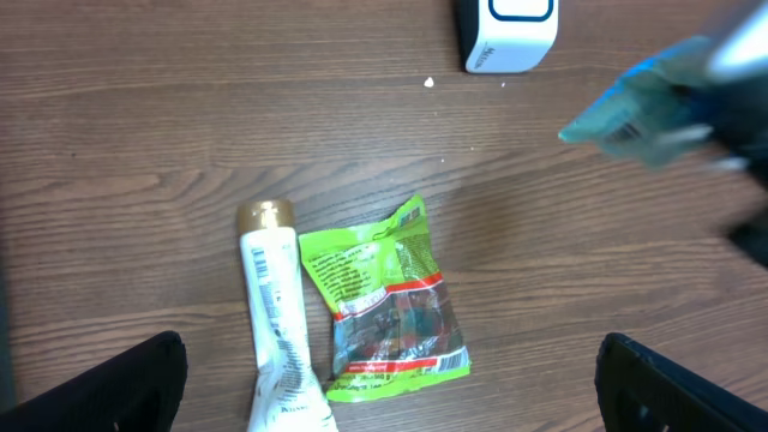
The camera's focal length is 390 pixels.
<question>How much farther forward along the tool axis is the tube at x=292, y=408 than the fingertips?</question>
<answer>Approx. 0.136 metres.</answer>
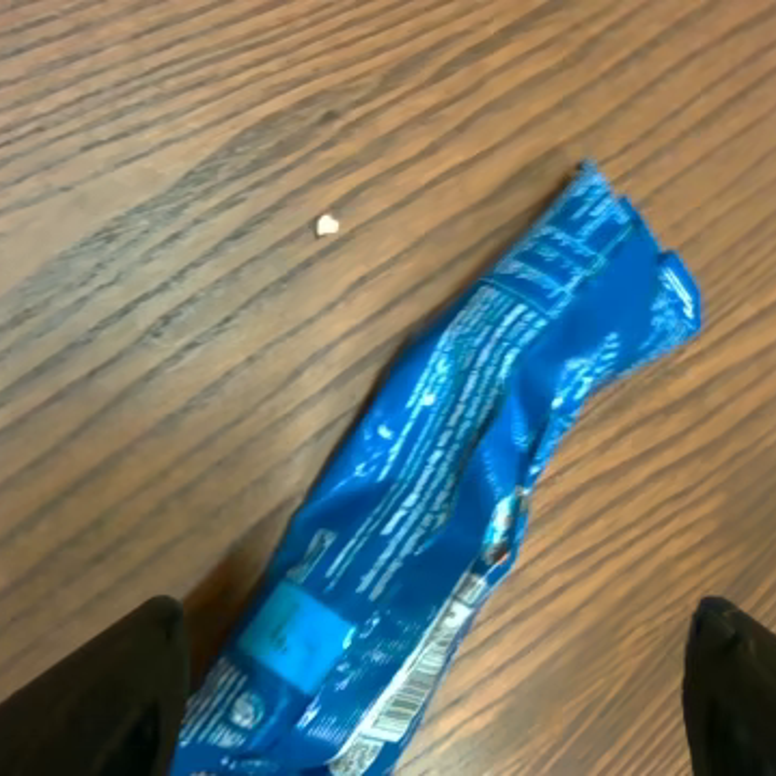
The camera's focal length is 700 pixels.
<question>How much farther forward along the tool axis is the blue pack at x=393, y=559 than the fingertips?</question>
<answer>Approx. 0.063 metres.</answer>
